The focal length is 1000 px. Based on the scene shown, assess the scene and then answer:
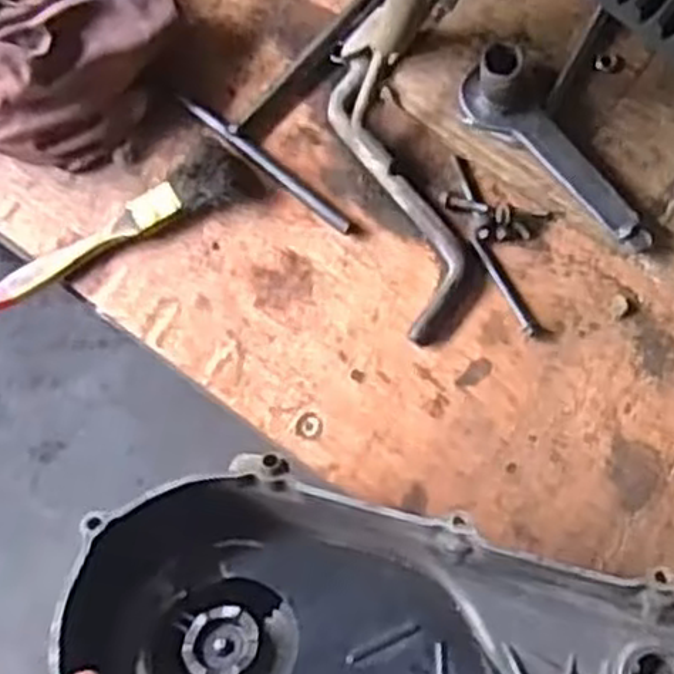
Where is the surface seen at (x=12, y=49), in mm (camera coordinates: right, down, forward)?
(-175, -157, 553)

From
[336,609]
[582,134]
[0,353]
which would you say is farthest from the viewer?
[0,353]

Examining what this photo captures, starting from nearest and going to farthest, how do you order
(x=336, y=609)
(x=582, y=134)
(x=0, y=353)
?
(x=336, y=609) → (x=582, y=134) → (x=0, y=353)

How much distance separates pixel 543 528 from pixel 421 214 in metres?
0.19

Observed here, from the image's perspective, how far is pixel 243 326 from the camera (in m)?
0.57

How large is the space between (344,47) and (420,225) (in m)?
0.12

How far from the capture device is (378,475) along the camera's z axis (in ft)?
1.78

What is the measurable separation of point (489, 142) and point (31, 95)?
259mm

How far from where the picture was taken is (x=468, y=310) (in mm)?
552

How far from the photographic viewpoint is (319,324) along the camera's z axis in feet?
1.85

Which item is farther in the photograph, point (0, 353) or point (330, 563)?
point (0, 353)

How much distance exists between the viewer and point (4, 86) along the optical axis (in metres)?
0.56

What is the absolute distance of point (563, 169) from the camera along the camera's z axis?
55.0cm

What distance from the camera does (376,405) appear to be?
1.807ft

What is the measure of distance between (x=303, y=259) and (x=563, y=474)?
0.622 feet

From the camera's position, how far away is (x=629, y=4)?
1.096 feet

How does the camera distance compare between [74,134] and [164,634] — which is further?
[74,134]

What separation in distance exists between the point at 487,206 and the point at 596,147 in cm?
7.4

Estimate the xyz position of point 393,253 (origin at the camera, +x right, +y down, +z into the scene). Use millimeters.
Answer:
(33, -48, 572)

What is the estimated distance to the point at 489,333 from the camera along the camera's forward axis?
549 millimetres

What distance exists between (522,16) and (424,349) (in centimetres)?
21.6

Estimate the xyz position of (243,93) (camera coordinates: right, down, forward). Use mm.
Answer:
(-56, -149, 607)

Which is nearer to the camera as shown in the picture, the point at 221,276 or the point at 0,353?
the point at 221,276
